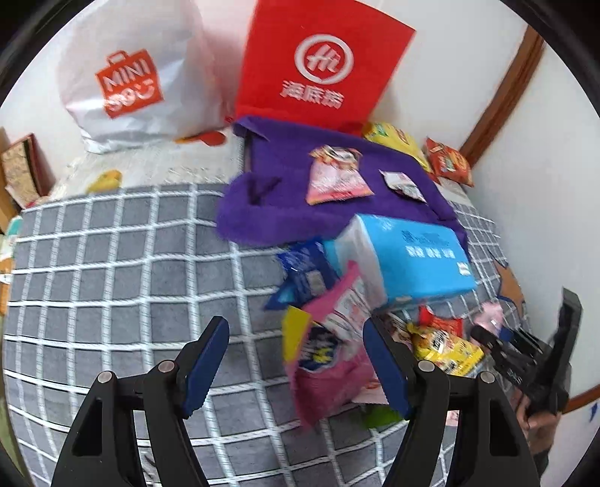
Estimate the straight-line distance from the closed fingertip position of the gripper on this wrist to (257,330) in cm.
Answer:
6.3

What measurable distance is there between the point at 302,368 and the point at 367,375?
41 mm

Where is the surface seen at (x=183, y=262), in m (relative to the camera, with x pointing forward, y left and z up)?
(0.191, 0.101, -0.002)

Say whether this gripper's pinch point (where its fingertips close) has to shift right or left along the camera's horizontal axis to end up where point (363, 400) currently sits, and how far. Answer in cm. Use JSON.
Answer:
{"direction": "right", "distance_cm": 4.4}

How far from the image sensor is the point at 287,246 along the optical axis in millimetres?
229

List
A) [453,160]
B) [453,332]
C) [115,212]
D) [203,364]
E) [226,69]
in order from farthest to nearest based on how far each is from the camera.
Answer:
[453,160], [226,69], [453,332], [115,212], [203,364]

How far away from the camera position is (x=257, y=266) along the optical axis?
0.692ft

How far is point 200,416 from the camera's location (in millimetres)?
129

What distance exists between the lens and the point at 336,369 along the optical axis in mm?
121

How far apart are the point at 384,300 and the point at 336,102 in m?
0.316

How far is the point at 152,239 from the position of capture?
0.190 meters

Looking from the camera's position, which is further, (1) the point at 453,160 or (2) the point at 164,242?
(1) the point at 453,160

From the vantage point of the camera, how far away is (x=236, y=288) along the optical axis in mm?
194

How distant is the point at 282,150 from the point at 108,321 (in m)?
0.311

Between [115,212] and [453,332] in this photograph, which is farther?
[453,332]

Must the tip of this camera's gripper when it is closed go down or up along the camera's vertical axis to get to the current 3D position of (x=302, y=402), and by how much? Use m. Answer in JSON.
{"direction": "down", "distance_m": 0.054}

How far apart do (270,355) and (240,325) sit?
34 mm

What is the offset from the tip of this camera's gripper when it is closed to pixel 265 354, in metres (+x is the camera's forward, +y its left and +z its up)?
(0.041, 0.024, -0.040)

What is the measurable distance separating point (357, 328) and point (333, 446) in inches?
4.27

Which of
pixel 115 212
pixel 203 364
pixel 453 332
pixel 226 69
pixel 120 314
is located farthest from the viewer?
pixel 226 69

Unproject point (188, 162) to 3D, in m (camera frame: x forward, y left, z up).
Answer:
(0.263, 0.142, 0.129)

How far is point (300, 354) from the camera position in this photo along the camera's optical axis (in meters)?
0.122

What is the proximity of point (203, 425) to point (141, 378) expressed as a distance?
3.92 inches

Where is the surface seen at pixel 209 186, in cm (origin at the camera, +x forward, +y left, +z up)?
(23.8, 9.7, 8.3)

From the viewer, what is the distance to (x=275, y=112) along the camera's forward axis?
1.019 ft

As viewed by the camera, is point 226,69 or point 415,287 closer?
point 415,287

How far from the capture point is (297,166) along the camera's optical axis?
0.305 meters
